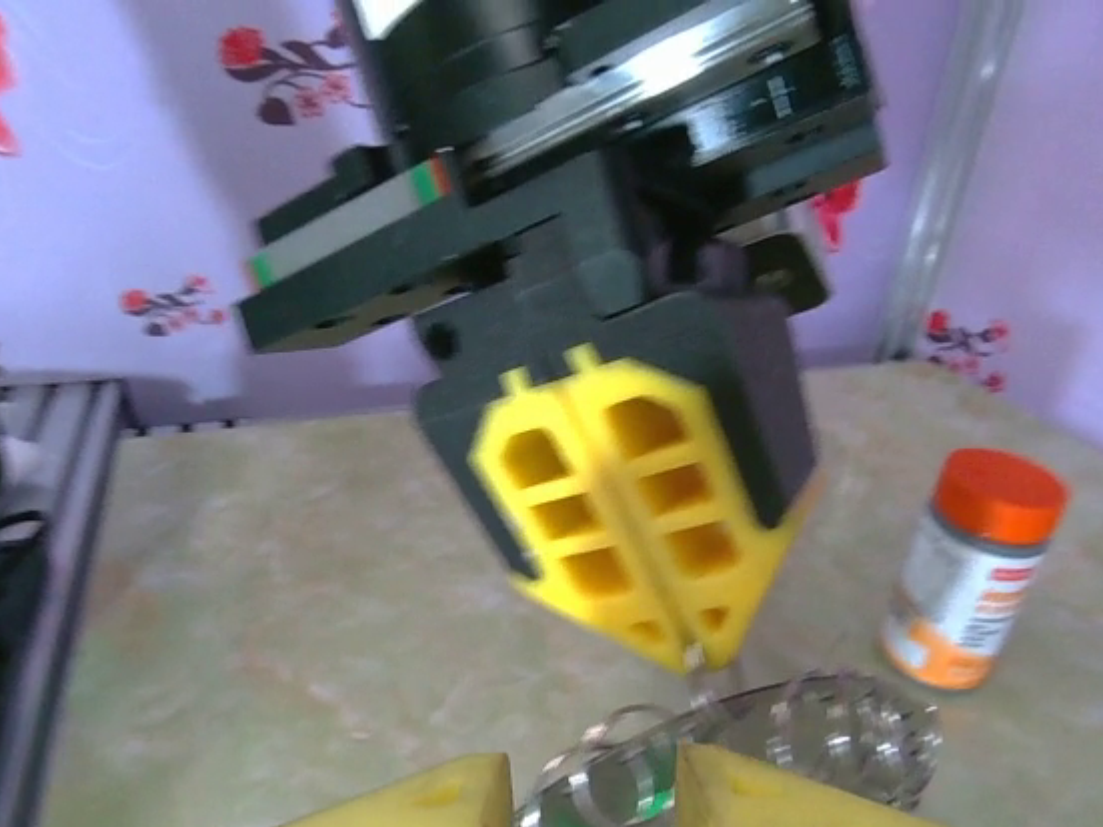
Operator: Please tell me how long the orange-capped bottle is.
A. 60 mm
B. 114 mm
C. 32 mm
Robot: B.
Operator: If I'm looking through this camera, how far away is the orange-capped bottle?
A. 321 mm
B. 1397 mm
C. 670 mm
D. 2914 mm
Robot: A.
